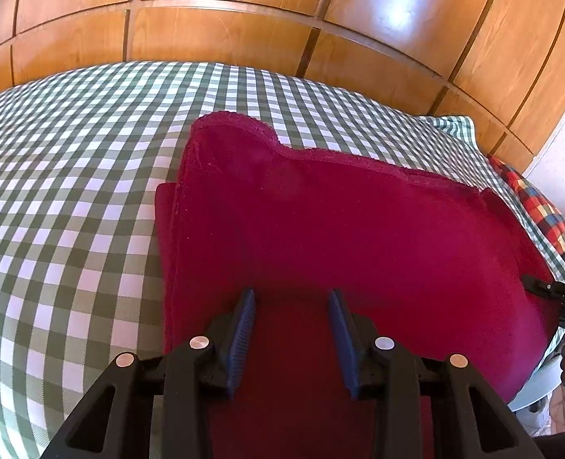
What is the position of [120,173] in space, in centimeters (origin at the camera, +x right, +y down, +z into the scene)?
(-13.3, -4.6, 17.4)

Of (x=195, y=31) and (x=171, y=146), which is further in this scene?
(x=195, y=31)

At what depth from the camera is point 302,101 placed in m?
0.340

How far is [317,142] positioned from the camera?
26.8 cm

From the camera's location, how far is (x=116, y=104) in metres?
0.242

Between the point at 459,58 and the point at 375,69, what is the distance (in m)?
0.263

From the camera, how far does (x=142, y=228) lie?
14.8 cm

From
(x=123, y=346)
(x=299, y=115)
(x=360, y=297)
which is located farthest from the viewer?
(x=299, y=115)

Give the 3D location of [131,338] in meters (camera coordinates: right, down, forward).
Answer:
(-0.077, 0.055, 0.104)

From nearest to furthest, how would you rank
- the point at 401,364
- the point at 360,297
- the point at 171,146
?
the point at 401,364 → the point at 360,297 → the point at 171,146

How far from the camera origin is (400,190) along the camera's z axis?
0.666 feet

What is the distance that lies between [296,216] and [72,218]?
0.162 m

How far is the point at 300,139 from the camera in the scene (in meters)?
0.264

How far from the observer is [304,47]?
422 millimetres

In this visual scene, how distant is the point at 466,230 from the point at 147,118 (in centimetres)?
35.8

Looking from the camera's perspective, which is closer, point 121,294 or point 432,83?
point 121,294

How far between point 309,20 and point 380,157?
35.0 centimetres

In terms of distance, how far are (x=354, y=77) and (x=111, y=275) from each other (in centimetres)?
57.9

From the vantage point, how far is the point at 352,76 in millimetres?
480

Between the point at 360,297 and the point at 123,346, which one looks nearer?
the point at 123,346

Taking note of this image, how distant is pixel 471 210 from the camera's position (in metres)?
0.240

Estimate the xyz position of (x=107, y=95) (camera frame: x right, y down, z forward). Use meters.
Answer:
(-0.246, -0.188, 0.254)

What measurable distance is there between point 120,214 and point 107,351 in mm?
94
